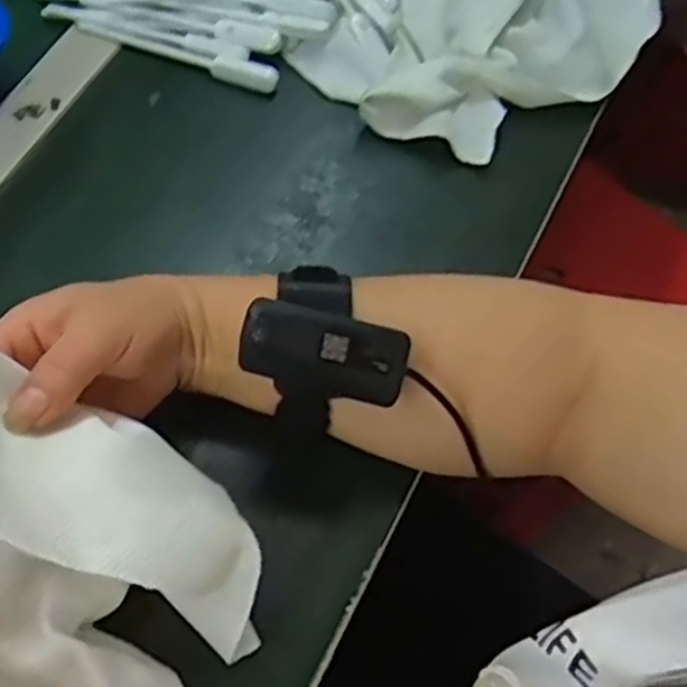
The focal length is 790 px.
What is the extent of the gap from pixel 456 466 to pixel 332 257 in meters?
0.145

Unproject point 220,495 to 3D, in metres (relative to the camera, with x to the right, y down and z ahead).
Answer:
(-0.055, 0.067, 0.342)

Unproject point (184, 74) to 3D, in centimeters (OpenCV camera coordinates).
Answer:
(-10.6, -17.8, 51.4)

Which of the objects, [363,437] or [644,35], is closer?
[363,437]

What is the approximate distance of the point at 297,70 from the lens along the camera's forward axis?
52.1 cm

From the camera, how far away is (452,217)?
0.485 meters

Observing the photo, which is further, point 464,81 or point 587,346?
point 464,81

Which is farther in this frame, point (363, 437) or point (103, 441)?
point (363, 437)

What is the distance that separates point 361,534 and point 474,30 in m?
0.321

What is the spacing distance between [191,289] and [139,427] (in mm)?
72

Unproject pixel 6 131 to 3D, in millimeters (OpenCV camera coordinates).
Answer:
(-214, -135, 476)

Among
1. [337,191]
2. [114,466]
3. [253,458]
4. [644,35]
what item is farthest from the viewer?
[644,35]

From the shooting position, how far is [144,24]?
1.699 ft

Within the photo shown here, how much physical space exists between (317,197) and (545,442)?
0.670ft

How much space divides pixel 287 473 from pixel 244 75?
26.4 centimetres

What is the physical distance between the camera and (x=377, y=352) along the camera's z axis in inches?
13.16

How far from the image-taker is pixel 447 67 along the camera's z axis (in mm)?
498

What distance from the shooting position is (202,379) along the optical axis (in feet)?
1.233

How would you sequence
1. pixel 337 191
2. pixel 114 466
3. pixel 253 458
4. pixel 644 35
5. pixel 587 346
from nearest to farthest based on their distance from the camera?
pixel 114 466 < pixel 587 346 < pixel 253 458 < pixel 337 191 < pixel 644 35

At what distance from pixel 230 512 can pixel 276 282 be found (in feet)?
0.361

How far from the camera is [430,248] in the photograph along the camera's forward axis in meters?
0.476

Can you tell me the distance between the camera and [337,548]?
0.404 meters

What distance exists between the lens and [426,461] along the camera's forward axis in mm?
393
